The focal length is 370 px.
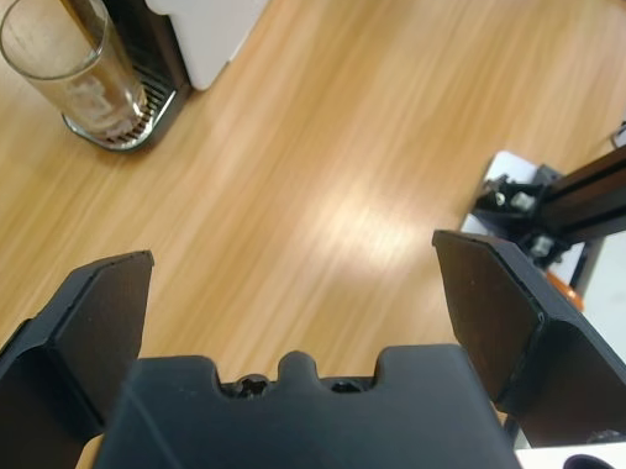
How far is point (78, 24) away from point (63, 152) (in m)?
0.106

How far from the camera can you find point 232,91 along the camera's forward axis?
14.43 inches

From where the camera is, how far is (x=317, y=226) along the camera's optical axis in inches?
13.54

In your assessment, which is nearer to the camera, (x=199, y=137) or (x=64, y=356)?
(x=64, y=356)

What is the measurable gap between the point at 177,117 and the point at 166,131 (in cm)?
2.1

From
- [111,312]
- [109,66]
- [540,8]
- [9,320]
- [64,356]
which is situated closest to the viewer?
[64,356]

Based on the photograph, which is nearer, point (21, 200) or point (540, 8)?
point (21, 200)

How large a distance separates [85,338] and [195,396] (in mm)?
46

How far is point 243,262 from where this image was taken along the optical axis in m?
0.328

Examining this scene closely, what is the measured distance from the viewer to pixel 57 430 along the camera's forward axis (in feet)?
0.238

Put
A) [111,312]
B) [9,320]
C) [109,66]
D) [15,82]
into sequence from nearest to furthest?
[111,312], [109,66], [9,320], [15,82]

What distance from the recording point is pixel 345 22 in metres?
0.398

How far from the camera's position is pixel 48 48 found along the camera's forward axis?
0.941 ft

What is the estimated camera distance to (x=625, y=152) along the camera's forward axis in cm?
25.4

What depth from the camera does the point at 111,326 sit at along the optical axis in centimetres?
9.1

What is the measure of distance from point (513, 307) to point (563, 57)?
447 mm

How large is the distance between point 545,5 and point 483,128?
0.561ft

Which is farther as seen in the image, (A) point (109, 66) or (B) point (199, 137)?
(B) point (199, 137)

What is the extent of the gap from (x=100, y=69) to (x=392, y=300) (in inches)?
11.26

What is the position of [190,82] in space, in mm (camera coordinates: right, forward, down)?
(-110, 342, -136)

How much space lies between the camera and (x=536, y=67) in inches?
16.17

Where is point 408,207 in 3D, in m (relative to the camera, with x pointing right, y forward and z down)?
(0.090, 0.358, -0.025)

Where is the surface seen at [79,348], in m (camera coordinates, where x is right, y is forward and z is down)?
(-0.052, 0.077, 0.025)
